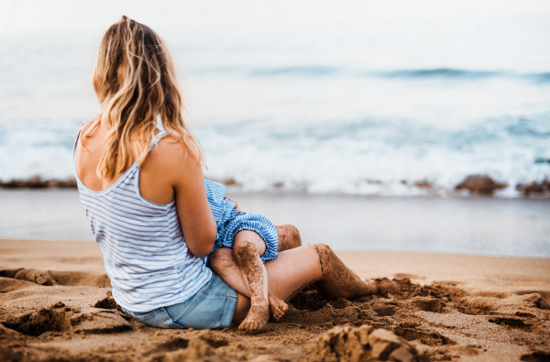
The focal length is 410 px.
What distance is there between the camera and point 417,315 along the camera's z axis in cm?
229

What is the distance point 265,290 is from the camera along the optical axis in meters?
1.94

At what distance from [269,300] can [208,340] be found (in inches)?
14.3

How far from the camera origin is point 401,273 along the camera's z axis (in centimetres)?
335

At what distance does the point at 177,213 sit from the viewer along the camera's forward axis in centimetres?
176

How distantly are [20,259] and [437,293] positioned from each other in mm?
3325

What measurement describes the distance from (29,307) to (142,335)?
0.85 m

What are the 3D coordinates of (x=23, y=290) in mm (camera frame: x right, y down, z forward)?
(-1604, 695, 2588)

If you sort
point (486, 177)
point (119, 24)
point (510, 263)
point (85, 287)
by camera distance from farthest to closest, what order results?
point (486, 177), point (510, 263), point (85, 287), point (119, 24)

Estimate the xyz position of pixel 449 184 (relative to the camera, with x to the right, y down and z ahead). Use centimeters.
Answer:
(280, 6, 650)

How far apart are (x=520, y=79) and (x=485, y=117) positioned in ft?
10.2

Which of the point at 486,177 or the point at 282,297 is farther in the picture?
the point at 486,177

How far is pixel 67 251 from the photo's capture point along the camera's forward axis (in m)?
3.76

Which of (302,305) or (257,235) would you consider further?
(302,305)

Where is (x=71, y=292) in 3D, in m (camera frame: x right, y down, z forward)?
(-1.34, 0.74, 2.67)

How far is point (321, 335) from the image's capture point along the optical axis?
170 centimetres

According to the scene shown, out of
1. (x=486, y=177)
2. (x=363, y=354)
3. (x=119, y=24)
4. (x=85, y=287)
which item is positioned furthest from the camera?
(x=486, y=177)

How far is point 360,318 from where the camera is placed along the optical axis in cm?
218

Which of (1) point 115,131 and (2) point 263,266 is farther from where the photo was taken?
(2) point 263,266

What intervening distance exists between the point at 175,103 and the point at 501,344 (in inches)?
72.7

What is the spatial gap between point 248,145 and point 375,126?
3.00m

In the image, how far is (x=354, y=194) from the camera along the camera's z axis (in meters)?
6.30

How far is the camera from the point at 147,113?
1.69 m
